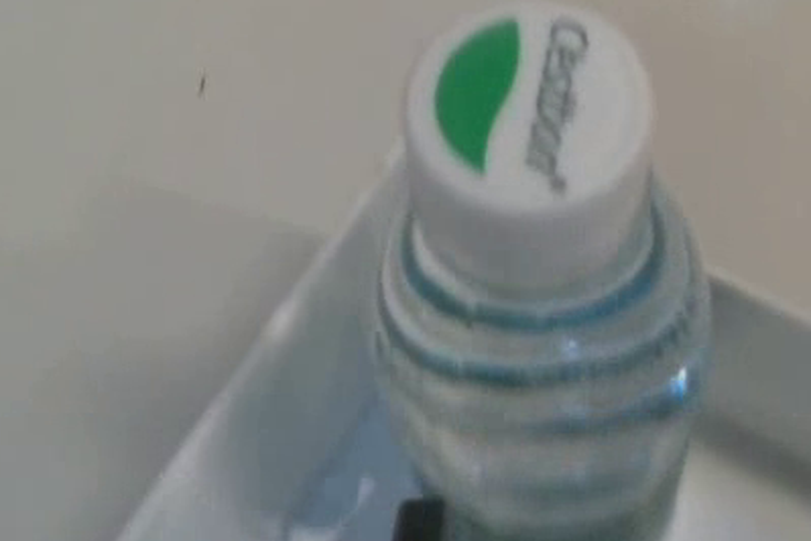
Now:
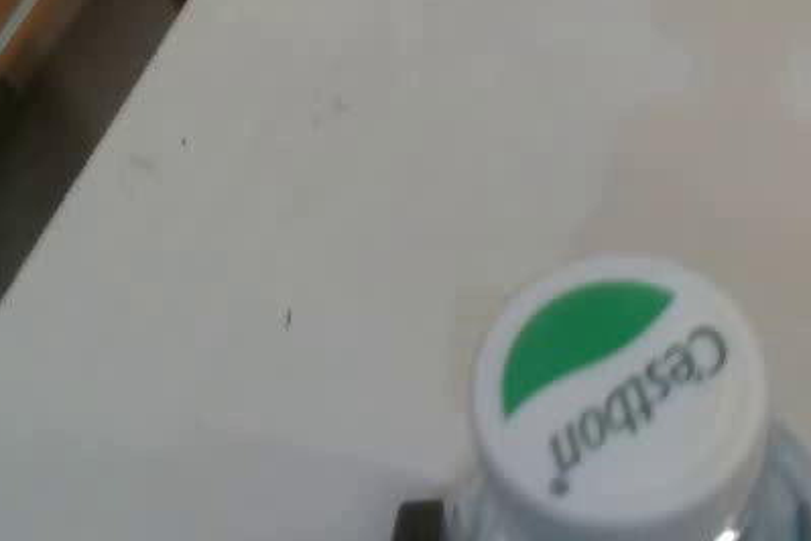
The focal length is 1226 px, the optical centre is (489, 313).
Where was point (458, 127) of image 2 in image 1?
out of view
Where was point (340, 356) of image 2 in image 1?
[252, 126]
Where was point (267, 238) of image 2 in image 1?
[184, 12]
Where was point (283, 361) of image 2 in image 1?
[197, 126]
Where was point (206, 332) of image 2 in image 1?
[122, 96]
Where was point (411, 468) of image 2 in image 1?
[315, 230]
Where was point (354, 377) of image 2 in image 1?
[265, 145]
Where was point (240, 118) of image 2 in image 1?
out of view
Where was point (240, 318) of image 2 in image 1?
[156, 85]
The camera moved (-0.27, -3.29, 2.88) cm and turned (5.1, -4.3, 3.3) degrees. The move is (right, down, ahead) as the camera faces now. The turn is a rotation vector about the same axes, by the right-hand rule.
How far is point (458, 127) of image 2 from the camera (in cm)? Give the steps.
Same point in image 1: out of view, so can't triangulate
Depth ~ 39.2 cm
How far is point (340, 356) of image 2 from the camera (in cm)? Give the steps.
Same point in image 1: (252, 126)
Lens distortion: small
With the camera's turn undone = (252, 126) rotated by (-5.1, 4.3, -3.3) degrees = (341, 249)
Shift in y = 249 - 356 = -107 px
Pixels from centre = 249 - 313 = -64 px
Depth = (focal length * move down - pixels from centre * move ahead) / shift = (1226 * (-3.29) - (-64) * 2.88) / (-107) = (-4033.54 - (-184.32)) / (-107) = -3849.22 / (-107) = 36.0 cm
